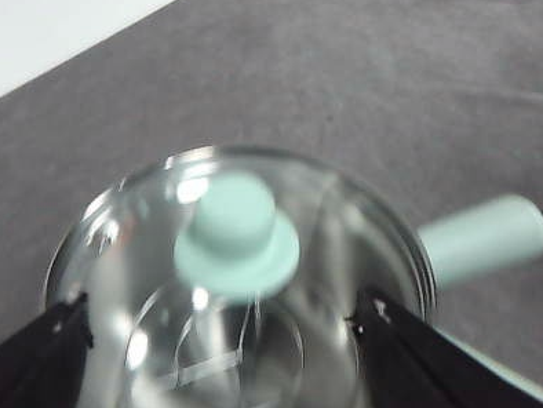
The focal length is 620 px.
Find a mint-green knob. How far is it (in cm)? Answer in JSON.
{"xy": [234, 251], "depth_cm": 23.4}
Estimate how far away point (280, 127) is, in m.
0.568
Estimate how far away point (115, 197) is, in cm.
29.7
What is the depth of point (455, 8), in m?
0.722
